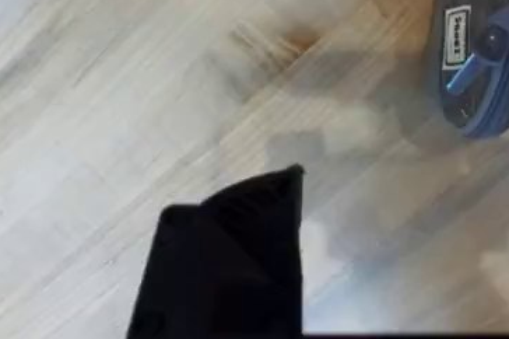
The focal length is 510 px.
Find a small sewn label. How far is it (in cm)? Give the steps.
Location: (456, 55)
Edge pixels: (454, 70), (458, 7)
Span in pixels = sqrt((458 - 454)^2 + (70 - 7)^2) = 63 px
Actual span ≈ 3.7 cm
Depth = focal length * actual span / span in pixels = 510 * 3.7 / 63 = 30.0 cm
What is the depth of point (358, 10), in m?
0.35
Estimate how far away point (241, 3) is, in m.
0.36
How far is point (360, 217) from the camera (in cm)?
36.6
